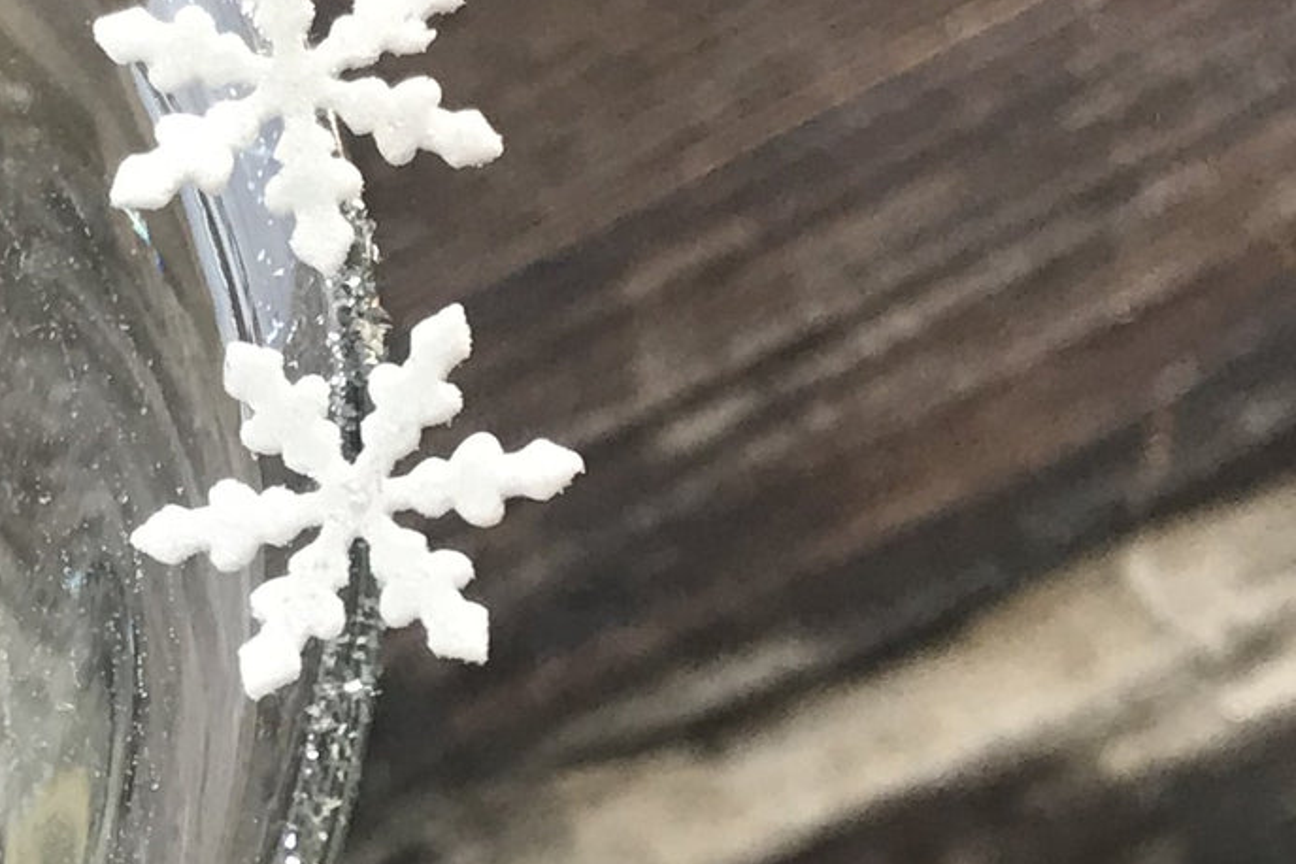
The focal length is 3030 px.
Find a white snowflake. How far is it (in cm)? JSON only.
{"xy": [357, 502], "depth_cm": 13.6}
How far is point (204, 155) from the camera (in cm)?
13.8
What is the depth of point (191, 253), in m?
0.15
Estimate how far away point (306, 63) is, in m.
0.14
